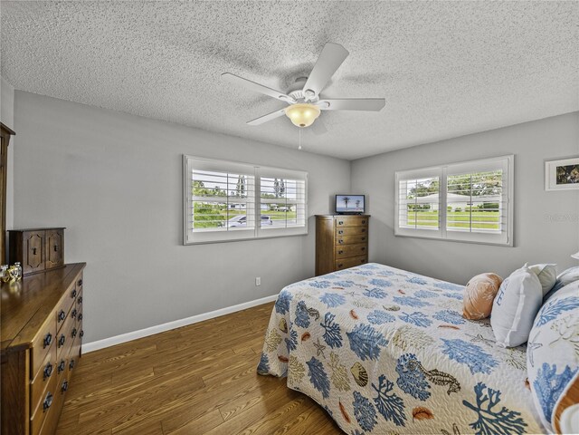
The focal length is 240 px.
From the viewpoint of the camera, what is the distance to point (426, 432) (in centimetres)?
112

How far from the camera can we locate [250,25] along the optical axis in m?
1.32

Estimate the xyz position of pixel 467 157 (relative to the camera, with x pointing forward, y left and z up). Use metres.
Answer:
(3.18, -2.37, 0.80)

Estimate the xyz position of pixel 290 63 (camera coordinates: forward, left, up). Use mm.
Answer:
(1634, -9, 1049)

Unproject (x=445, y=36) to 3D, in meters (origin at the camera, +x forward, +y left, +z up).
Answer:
(1.39, -0.91, 1.05)

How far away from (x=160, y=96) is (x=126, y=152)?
0.77 metres

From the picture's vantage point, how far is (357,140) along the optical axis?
340 cm

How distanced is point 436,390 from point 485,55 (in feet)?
6.55

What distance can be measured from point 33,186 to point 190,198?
1.31 m

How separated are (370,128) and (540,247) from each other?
7.59 feet

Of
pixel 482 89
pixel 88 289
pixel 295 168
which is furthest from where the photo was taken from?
pixel 295 168

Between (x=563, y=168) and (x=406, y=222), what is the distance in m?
1.77

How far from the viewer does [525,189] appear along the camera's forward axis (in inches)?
108

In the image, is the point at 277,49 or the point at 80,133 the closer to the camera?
the point at 277,49

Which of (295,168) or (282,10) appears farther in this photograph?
(295,168)

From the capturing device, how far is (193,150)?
2.91 metres

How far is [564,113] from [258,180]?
3.49 m

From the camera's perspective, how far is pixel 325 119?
105 inches

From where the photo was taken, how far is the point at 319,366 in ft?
5.40

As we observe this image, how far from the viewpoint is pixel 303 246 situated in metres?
4.00

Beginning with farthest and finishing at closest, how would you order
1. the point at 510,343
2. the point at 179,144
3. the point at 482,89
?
the point at 179,144
the point at 482,89
the point at 510,343

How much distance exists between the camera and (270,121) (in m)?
2.72

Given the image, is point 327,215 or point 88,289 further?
point 327,215
